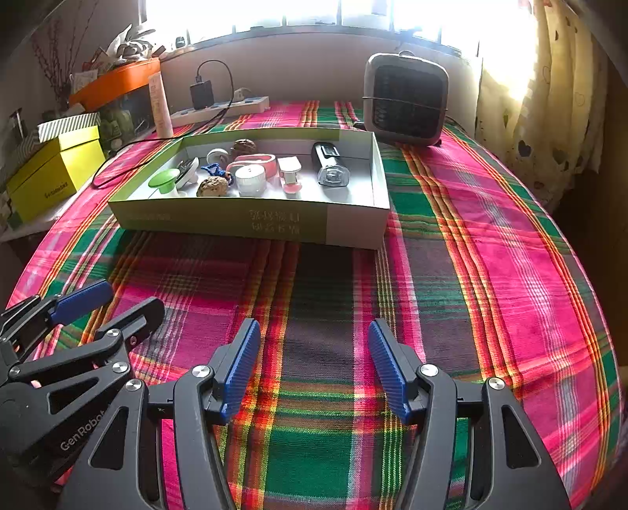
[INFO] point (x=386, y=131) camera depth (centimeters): 29
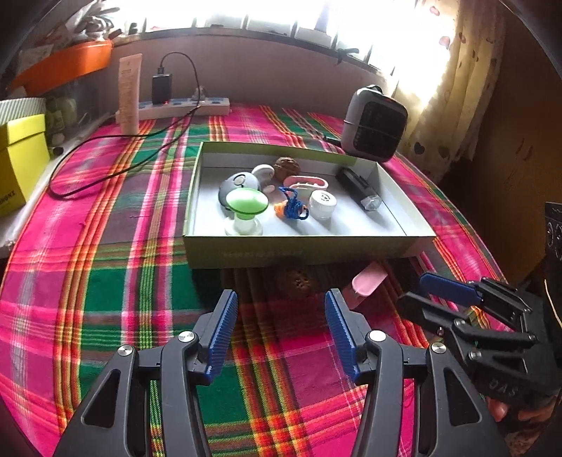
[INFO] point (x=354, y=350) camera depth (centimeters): 7
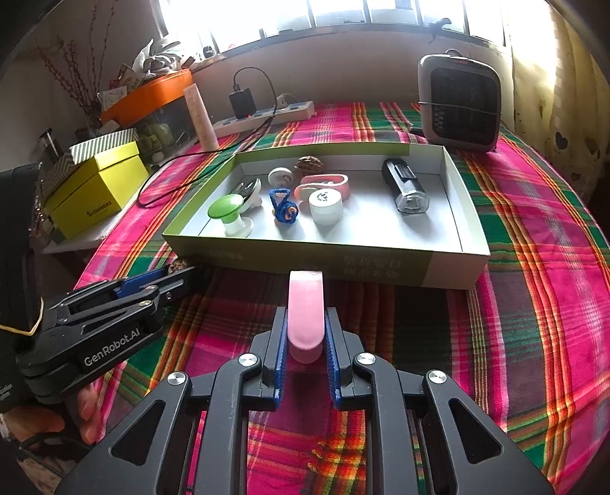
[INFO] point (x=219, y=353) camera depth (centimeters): 14
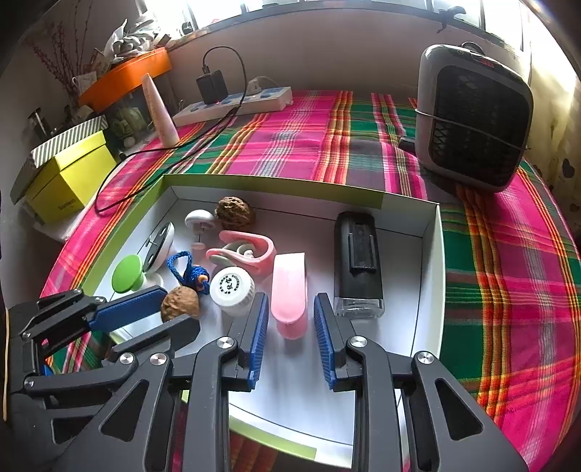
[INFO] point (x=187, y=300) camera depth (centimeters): 12
